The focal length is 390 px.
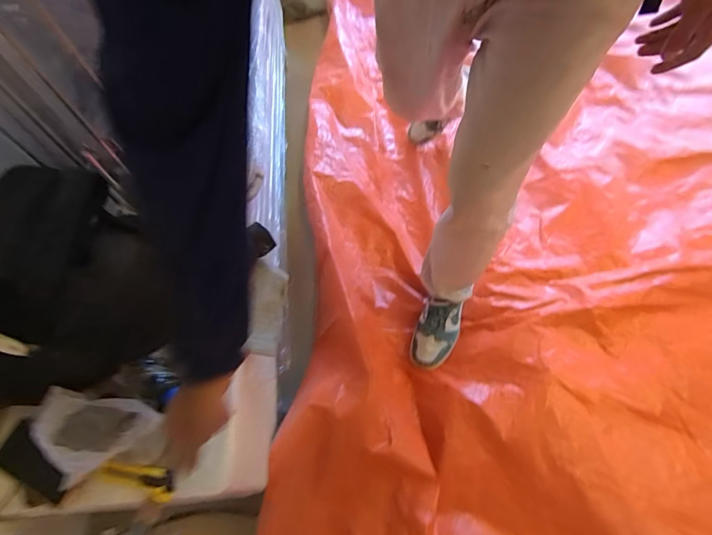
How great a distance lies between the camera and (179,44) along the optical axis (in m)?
0.244

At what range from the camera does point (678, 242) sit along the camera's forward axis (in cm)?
107.7

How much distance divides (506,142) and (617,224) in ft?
2.723

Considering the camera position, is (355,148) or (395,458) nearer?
(395,458)

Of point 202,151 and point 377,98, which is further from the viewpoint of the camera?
point 377,98

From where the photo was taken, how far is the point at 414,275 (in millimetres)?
1144

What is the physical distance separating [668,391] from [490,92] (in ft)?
2.811

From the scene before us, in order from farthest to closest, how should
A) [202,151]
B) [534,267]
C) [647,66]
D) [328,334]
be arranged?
[647,66], [534,267], [328,334], [202,151]

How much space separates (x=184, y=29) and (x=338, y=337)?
2.489 feet

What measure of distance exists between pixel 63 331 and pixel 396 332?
0.759 meters

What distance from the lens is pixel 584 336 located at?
95.2 cm

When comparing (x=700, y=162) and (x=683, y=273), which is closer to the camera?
(x=683, y=273)

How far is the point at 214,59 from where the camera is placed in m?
0.260

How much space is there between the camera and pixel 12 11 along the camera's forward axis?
2.362ft

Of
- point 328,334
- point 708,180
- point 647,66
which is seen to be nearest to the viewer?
point 328,334

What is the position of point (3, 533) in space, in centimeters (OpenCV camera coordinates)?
(-56.9, 42.8, 62.9)

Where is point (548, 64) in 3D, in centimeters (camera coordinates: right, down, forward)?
(23.1, -24.3, 46.8)

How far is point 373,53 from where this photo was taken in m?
1.600

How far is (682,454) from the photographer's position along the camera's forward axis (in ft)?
2.787

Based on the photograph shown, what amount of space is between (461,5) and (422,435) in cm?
83.6

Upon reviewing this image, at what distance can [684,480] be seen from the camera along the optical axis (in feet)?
2.706

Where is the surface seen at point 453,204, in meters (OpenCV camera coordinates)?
(0.154, -0.099, 0.615)

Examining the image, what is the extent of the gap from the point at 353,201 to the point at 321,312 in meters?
0.356
